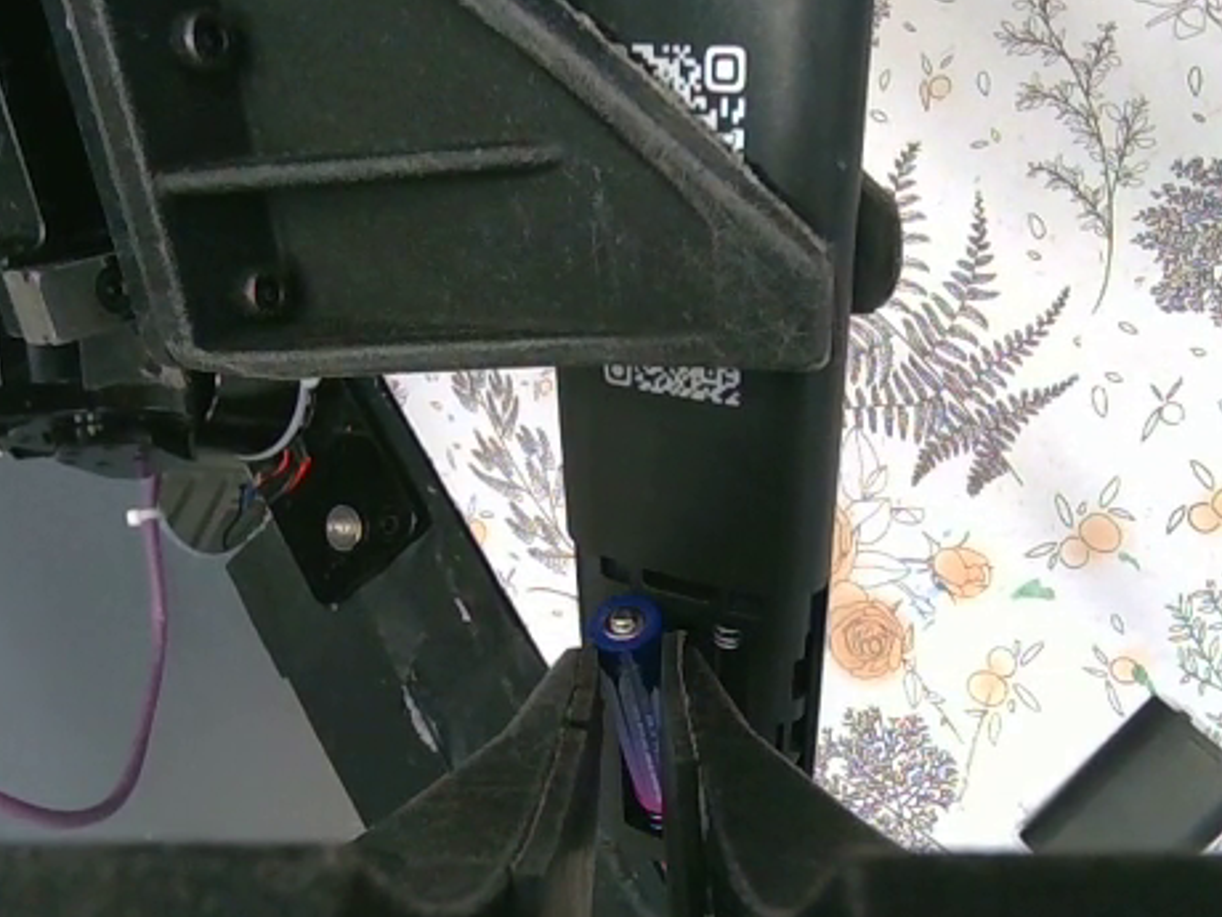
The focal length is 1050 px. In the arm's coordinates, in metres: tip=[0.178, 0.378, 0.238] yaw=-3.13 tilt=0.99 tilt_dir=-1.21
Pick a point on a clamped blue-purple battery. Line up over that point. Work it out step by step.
Clamped blue-purple battery: pixel (625, 628)
Going straight down, the gripper lands at: (631, 666)
Offset right in the picture ≈ 0.000 m
Offset up in the picture ≈ 0.005 m
Picture right, in the arm's axes = (cos(yaw), sin(yaw)) = (cos(-3.13), sin(-3.13)) = (-1.000, -0.012)
Picture up, in the arm's axes = (-sin(yaw), cos(yaw)) = (0.012, -1.000)
Move = offset right × picture right + offset up × picture up = 0.000 × (-1.000, -0.012) + 0.005 × (0.012, -1.000) = (0.000, -0.005) m
Goal = tip + move = (0.178, 0.378) + (0.000, -0.005) = (0.178, 0.373) m
Distance to move = √(0.000² + (-0.005)²) = 0.005 m
Already lined up (within 0.02 m)? 0.005 < 0.02, so yes
